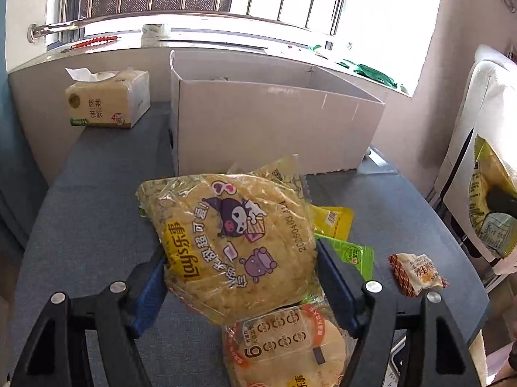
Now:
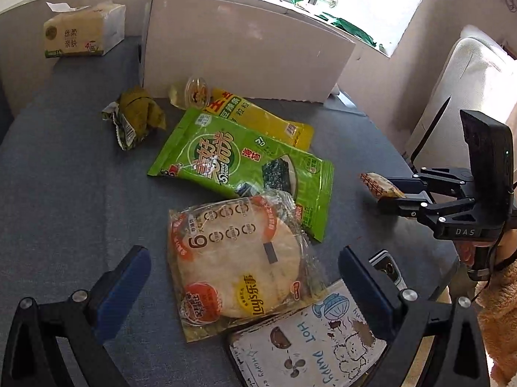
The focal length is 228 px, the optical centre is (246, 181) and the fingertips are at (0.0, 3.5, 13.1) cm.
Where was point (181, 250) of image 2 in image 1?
[238, 359]
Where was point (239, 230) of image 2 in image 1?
[291, 338]
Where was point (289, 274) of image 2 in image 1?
[335, 370]
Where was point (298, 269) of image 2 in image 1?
[343, 365]
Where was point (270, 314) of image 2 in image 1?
out of view
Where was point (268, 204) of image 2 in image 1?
[317, 311]
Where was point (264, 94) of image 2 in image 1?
[300, 170]
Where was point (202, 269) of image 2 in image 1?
[258, 374]
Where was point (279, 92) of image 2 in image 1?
[314, 167]
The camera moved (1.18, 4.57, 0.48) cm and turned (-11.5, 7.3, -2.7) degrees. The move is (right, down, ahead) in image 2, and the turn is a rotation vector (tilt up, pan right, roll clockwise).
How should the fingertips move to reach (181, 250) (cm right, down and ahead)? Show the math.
Match in image 1: (238, 359)
Lens distortion: too large to triangulate
Depth by eye ≈ 12.1 cm
Right of the camera ≈ -3.7 cm
Down from the camera ≈ 3.9 cm
From the fingertips = (right, down, depth) − fingertips = (-3.7, 3.9, 12.1) − (0.0, 3.5, 13.1) = (-3.7, 0.4, -1.0) cm
Between the fingers? maybe
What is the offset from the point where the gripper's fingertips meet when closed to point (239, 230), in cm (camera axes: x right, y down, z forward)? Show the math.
Match in image 1: (291, 338)
Lens distortion: too large to triangulate
Depth by eye ≈ 13.0 cm
Right of the camera = (x − centre x) × depth / focal length = (239 − 246) × 13.0 / 228 = -0.4 cm
Down from the camera = (y − centre y) × depth / focal length = (230 − 181) × 13.0 / 228 = 2.8 cm
From the fingertips = (right, down, depth) − fingertips = (-0.4, 2.8, 13.0) − (0.0, 3.5, 13.1) = (-0.4, -0.7, -0.1) cm
Between the fingers? yes
